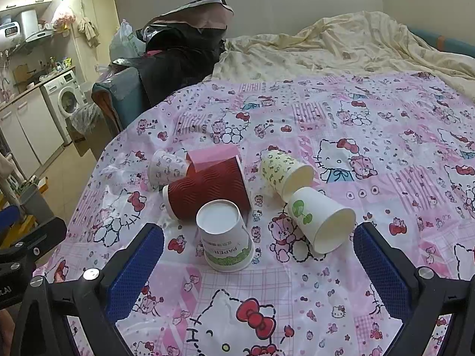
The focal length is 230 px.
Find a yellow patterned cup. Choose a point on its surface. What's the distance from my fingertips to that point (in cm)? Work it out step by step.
Where the fingertips would meet: at (259, 222), depth ≈ 12.9 cm
Yellow patterned cup: at (284, 170), depth ≈ 34.5 cm
Ahead = object depth − fingertip depth = 34.5 − 12.9 = 21.6 cm
Right of the fingertips ≈ 3.9 cm
Down from the fingertips ≈ -1.8 cm
Distance = √(ahead² + right² + down²) = √(21.6² + 3.9² + (-1.8)²) = 22.0 cm
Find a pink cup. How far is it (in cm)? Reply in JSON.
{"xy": [211, 157], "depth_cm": 41.3}
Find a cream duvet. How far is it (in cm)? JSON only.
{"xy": [361, 45], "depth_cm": 117.1}
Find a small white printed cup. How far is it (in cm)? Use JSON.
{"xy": [166, 167], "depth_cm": 39.1}
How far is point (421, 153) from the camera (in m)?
0.39
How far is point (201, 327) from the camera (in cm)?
20.3
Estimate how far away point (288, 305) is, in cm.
22.6
